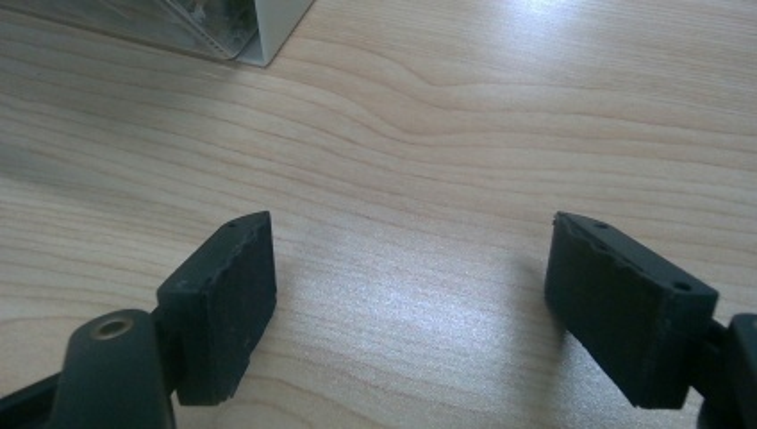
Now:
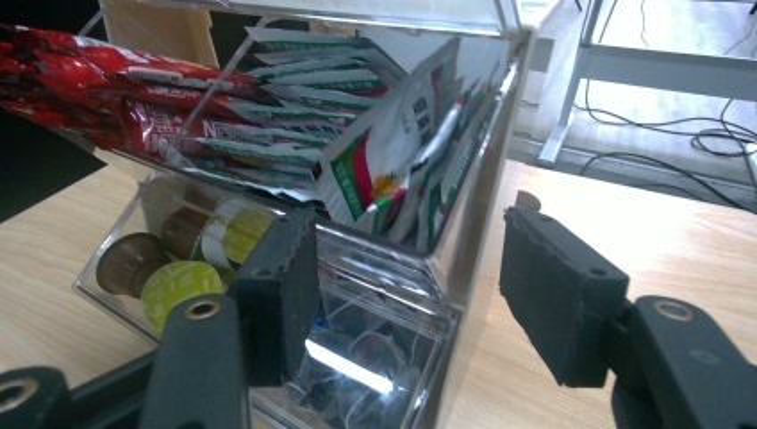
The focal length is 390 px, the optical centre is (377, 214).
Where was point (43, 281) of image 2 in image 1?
out of view
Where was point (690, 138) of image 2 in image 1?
out of view
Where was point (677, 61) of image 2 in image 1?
out of view
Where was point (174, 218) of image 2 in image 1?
out of view
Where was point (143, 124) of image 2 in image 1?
out of view
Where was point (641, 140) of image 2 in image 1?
out of view
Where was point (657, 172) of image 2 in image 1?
out of view
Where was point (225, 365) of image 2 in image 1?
on the gripper
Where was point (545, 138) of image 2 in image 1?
out of view
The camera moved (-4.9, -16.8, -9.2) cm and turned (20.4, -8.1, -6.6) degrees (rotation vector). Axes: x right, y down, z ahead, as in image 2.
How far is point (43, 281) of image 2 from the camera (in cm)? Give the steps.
Match in image 1: out of view, so can't triangulate
Depth ≈ 39.2 cm
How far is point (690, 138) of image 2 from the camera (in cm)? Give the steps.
Match in image 1: out of view, so can't triangulate
Depth ≈ 178.9 cm
